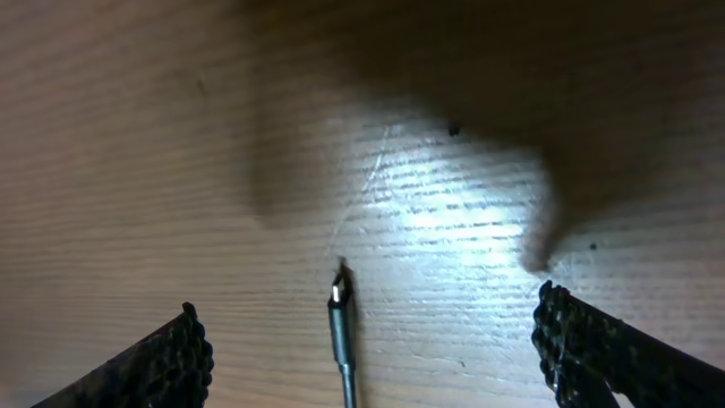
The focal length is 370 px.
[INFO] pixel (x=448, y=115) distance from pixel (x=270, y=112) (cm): 5
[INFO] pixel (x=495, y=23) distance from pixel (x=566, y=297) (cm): 7
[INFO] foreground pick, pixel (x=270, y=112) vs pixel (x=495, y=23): pixel (x=495, y=23)
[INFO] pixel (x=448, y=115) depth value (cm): 9
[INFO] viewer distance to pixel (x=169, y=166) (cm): 12
